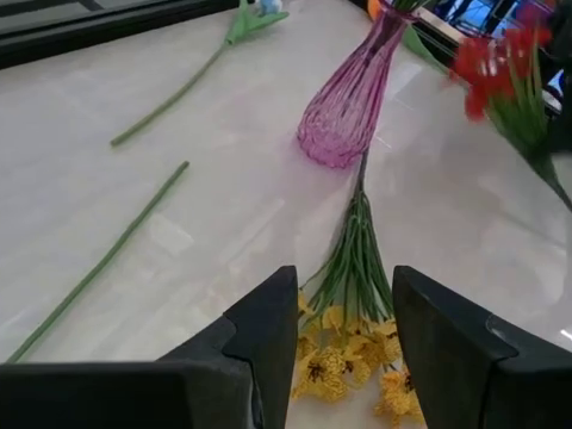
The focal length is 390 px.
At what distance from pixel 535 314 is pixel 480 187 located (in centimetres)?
15.3

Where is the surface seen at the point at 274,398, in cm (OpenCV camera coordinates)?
(-0.2, 3.6, 7.4)

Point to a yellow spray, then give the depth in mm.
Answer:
(342, 359), 202 mm

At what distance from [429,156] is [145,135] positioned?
0.298 metres

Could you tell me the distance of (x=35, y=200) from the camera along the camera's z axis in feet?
0.844

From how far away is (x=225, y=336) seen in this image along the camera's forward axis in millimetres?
67

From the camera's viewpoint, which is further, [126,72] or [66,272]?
[126,72]

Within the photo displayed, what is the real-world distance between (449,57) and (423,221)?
0.371 metres

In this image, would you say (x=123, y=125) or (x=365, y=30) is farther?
(x=365, y=30)

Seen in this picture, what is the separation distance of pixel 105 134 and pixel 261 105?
15.0 cm

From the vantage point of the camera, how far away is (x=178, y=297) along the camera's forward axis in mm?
246

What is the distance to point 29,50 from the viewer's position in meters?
0.326

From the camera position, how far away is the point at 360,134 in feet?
1.123

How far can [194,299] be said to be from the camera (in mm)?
248

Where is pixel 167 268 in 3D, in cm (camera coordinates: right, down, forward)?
(-7.7, 3.5, 25.6)

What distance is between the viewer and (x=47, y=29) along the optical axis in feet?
1.114

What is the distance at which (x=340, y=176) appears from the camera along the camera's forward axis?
0.361 m

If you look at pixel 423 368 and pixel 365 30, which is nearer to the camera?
pixel 423 368
